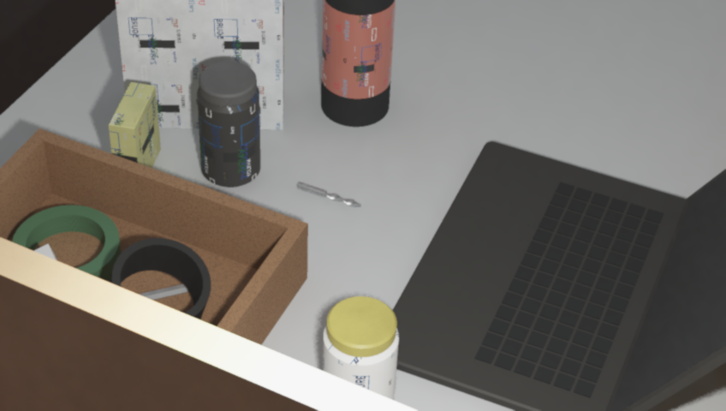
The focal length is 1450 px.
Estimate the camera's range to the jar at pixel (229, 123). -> The distance between the lens and the jar at pixel (229, 123) is 1.44m.
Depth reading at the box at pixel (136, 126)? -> In this image, the depth of the box at pixel (136, 126) is roughly 1.44m.
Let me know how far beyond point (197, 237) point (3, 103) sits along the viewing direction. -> Along the optical axis, point (3, 103) is offset behind point (197, 237) by 0.73m.
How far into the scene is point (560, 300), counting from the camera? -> In this image, the depth of point (560, 300) is roughly 1.39m.
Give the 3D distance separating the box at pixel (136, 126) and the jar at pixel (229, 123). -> distance from the box at pixel (136, 126) to the jar at pixel (229, 123) is roughly 0.09m
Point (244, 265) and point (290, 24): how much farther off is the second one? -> The difference in camera distance, point (290, 24) minus point (244, 265), is 0.29m.
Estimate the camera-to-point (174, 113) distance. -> The distance between the lens and point (174, 113) is 1.56m.
